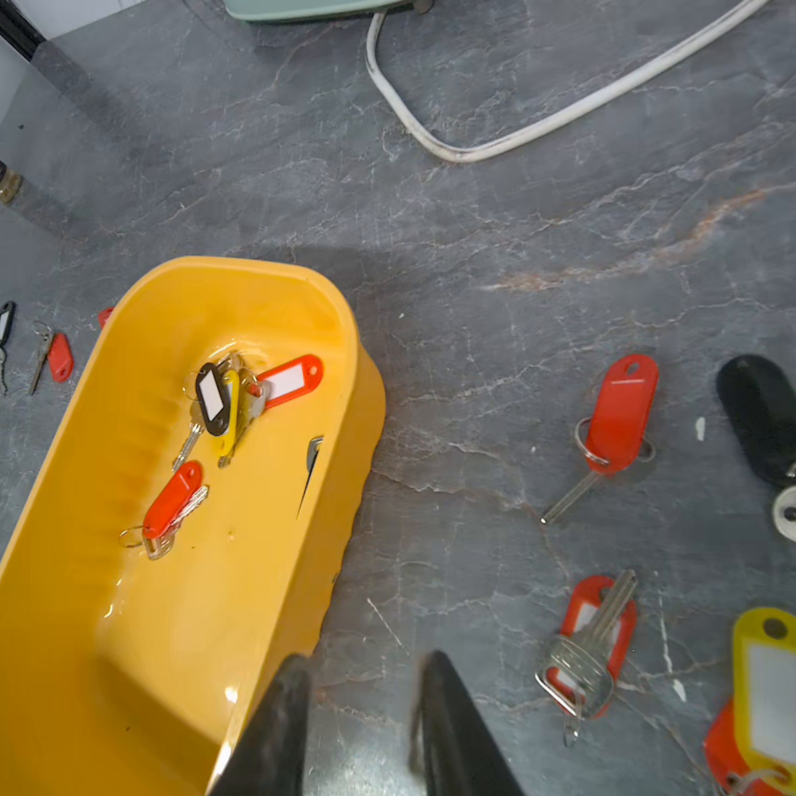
Q: What is the lateral distance, with direction, from the gripper tips to the yellow storage box located at (122, 668), in centimeters?
A: left 13.9
Q: Compute the depth of the yellow storage box located at (122, 668) in camera coordinates. Answer in centimeters. Just the number.
A: 25.8
Q: As viewed from the wrist camera, by how much is the yellow storage box located at (122, 668) above or below the gripper's line, in centimeters?
A: down 15.3
